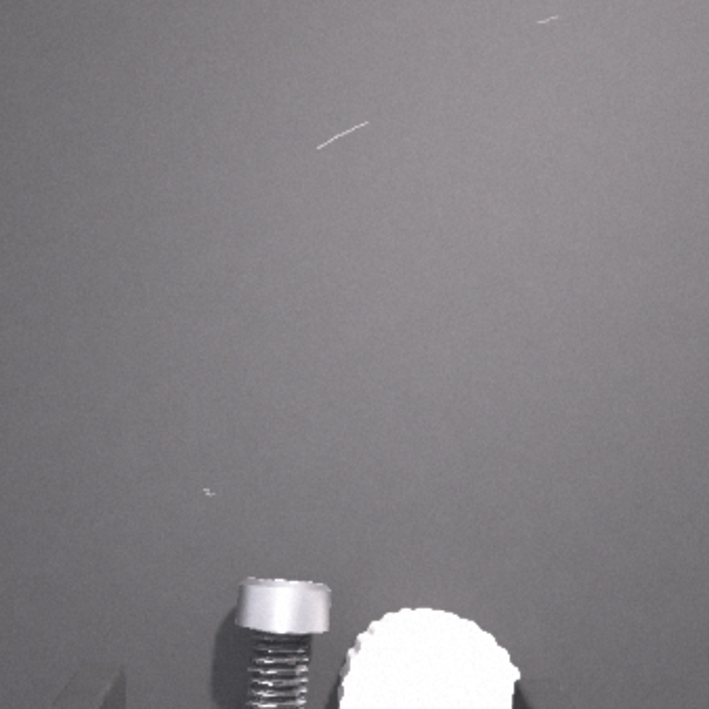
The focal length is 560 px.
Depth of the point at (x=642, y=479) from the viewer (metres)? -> Around 0.220 m
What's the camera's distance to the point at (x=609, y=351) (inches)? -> Around 9.4 in
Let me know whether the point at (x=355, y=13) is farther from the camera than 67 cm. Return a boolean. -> False
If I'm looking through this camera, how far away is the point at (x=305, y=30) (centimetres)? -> Around 29.2 cm
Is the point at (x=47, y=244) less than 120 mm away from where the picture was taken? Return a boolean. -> False
